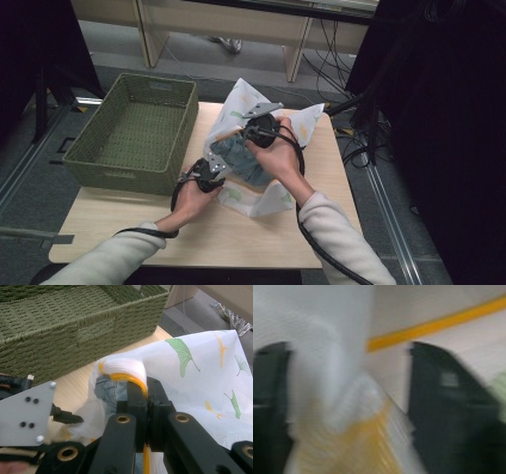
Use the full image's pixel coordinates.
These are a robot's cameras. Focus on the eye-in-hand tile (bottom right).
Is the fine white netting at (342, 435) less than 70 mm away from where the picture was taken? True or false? false
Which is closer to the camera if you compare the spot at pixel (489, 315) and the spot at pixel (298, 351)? Closer: the spot at pixel (298, 351)
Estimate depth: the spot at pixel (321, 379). Close to 95 mm.
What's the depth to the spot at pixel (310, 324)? Somewhere near 94 mm.
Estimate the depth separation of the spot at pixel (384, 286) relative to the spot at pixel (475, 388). About 73 mm.
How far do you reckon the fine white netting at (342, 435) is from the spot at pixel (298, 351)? The distance is about 24 mm.
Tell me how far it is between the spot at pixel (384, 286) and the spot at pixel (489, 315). It's about 40 mm.
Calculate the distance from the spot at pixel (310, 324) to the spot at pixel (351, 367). It's about 15 mm.
